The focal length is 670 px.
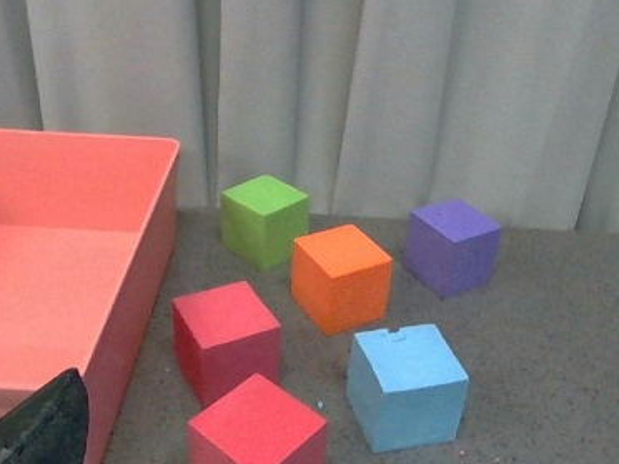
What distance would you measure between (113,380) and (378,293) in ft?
0.75

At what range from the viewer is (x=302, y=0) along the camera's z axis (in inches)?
24.43

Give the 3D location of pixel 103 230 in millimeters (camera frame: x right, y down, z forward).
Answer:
(-205, -1, 661)

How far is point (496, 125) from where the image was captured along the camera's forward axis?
0.67m

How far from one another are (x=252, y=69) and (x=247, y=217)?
14.1cm

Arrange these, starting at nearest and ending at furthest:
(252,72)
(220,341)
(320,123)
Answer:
1. (220,341)
2. (252,72)
3. (320,123)

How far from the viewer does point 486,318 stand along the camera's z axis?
585mm

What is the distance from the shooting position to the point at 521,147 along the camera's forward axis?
675 mm

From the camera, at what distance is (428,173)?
69.7 cm

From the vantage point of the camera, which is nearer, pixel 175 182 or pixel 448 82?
pixel 175 182

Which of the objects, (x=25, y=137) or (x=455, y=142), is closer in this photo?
(x=25, y=137)

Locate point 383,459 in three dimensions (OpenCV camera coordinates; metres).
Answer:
(0.049, 0.152, 0.436)

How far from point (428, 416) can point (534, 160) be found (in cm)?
34.8

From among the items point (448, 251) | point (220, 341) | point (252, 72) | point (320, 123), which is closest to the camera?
point (220, 341)

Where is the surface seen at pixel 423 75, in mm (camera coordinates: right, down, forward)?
(107, -146, 635)

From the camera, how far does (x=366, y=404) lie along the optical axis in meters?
0.44

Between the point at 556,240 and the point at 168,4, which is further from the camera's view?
the point at 556,240

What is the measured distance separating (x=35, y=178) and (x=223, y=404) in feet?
1.17

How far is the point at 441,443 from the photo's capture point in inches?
17.76

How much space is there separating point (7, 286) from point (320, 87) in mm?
347

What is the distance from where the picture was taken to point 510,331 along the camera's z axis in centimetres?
57.0

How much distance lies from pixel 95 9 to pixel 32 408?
0.60m

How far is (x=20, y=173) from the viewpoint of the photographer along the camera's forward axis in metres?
0.63
